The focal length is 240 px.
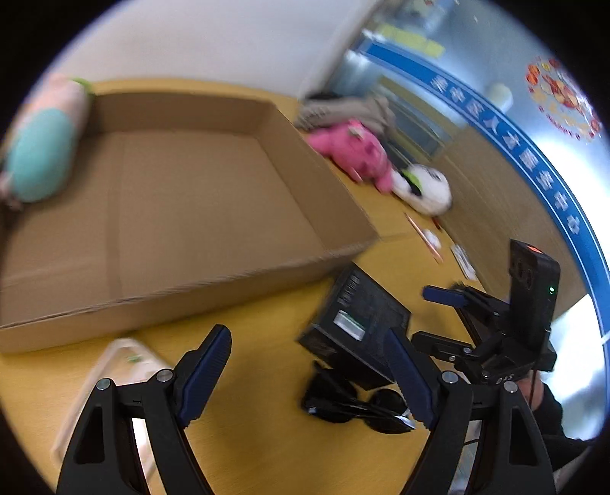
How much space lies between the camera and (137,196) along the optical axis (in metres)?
0.213

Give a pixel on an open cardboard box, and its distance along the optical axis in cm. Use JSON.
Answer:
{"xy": [191, 236], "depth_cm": 22.3}

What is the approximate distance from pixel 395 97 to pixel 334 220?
0.751 metres

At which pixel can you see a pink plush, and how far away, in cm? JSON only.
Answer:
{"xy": [355, 152], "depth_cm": 45.5}

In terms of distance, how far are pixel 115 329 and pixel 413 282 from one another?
16.43 inches

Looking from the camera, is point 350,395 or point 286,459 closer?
point 286,459

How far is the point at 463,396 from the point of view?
2.23 inches

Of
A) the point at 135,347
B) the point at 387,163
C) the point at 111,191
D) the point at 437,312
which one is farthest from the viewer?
the point at 387,163

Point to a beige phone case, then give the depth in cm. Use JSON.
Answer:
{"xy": [139, 367], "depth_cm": 13.4}

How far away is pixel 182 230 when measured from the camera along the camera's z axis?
0.222 meters

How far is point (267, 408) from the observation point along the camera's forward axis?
0.552 feet

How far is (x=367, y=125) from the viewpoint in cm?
52.0

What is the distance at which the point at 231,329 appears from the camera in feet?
0.645

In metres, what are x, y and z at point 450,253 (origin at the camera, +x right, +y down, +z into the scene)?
(0.405, -0.026, 0.569)

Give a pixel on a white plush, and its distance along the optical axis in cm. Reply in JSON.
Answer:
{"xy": [423, 189], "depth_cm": 53.9}

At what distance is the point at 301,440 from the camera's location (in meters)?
0.161

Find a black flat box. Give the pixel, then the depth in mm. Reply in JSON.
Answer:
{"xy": [358, 324], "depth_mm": 210}

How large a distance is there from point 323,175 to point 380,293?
0.551 feet

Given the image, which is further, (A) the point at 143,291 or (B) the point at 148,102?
(B) the point at 148,102

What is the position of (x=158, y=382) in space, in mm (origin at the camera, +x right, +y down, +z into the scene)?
(-53, 43, 64)

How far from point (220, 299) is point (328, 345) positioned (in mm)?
99

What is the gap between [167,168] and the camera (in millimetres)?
259
